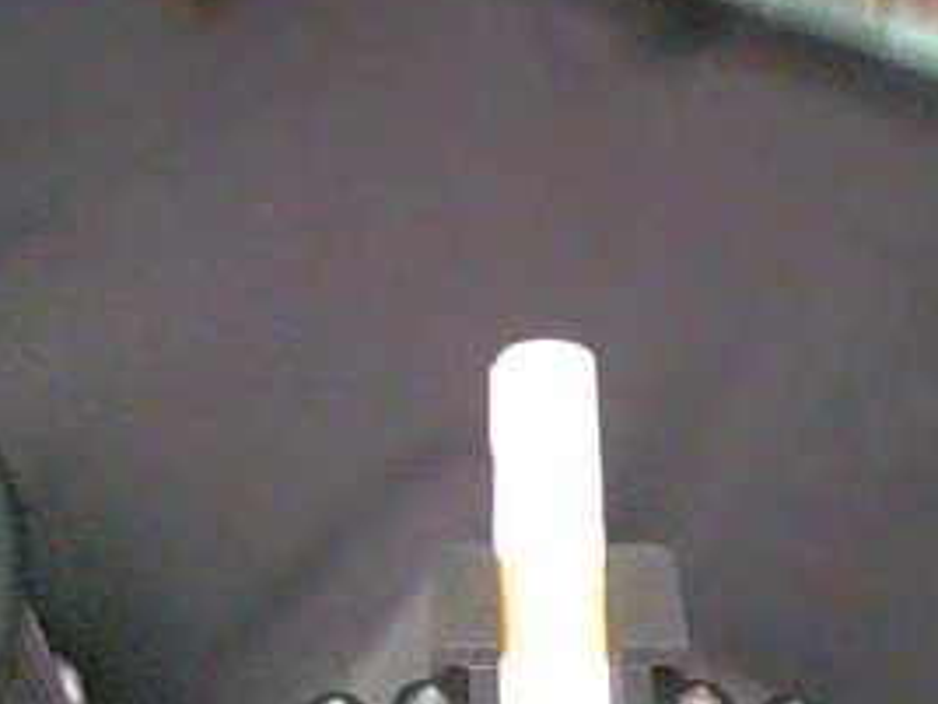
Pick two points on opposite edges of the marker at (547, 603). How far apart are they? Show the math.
Actual span ≈ 1.2 cm
Endpoints: (498, 604), (606, 603)
Span in pixels = sqrt((606 - 498)^2 + (604 - 603)^2) = 108 px
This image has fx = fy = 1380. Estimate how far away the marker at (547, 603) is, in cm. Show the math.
Depth = focal length * actual span / span in pixels = 1380 * 1.2 / 108 = 15.3 cm
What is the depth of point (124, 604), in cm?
27.2
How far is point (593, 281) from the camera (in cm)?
34.2
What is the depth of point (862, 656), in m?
0.263
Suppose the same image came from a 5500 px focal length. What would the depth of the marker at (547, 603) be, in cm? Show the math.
Depth = focal length * actual span / span in pixels = 5500 * 1.2 / 108 = 61.1 cm
